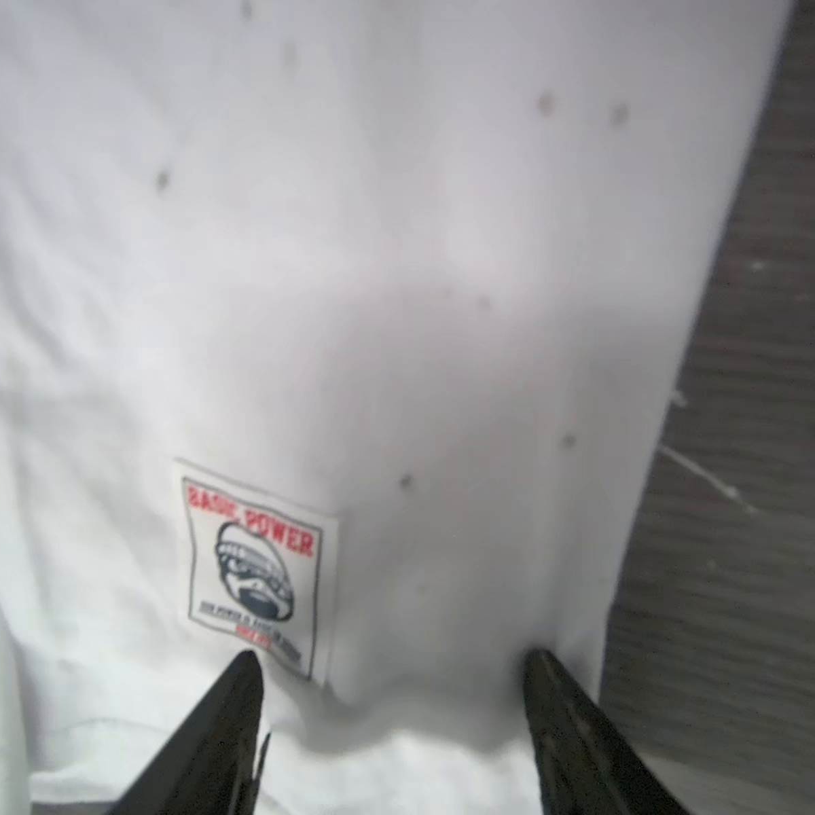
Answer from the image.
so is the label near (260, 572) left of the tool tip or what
yes

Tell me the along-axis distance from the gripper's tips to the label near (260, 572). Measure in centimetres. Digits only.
0.8

